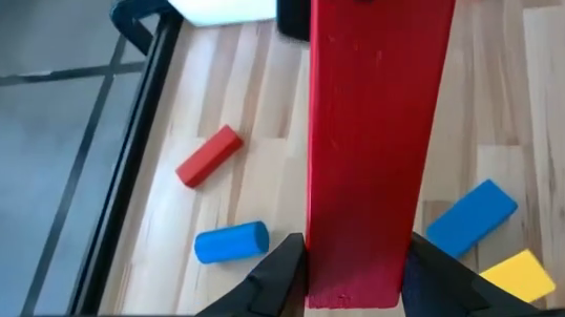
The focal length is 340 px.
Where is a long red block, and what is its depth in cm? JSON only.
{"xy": [378, 43], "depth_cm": 6.9}
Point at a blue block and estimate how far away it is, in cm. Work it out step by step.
Position in the image: (485, 206)
Edge pixels: (457, 203), (484, 235)
Size in the image = √((484 − 457)² + (235 − 203)²) = 42 px
True size ≈ 2.9 cm
Distance from the camera = focal length × true size / size in the image = 340 × 2.9 / 42 = 23.5 cm
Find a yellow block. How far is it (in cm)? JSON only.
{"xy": [519, 274], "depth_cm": 22.5}
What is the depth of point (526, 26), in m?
0.31
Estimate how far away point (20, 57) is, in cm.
218.3
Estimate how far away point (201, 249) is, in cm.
30.5
